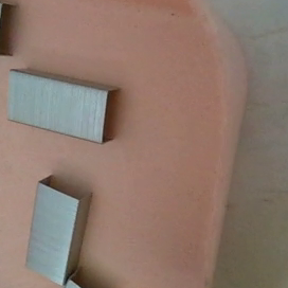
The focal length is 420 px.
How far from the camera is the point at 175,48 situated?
8.7cm

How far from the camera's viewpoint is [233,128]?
0.282 feet

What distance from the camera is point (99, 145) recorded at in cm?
9.9

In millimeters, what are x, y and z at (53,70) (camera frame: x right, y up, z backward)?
(-21, 17, -100)

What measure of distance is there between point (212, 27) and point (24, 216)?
2.73 inches

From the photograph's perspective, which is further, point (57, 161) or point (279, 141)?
point (57, 161)

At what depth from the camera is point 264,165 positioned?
0.09 metres

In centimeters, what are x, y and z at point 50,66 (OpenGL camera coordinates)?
(-2.2, 1.8, -10.0)

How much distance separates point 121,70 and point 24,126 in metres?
0.03

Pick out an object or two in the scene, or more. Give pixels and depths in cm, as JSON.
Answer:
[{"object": "salmon-pink tray", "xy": [178, 133], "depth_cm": 9.1}]

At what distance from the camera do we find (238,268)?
0.309ft

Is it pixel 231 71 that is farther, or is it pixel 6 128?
pixel 6 128

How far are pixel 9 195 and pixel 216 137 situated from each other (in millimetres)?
60

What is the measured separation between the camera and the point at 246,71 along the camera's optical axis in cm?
8.4

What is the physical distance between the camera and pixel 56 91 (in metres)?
0.10

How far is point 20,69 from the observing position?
0.10 meters

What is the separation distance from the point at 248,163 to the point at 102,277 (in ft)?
0.16
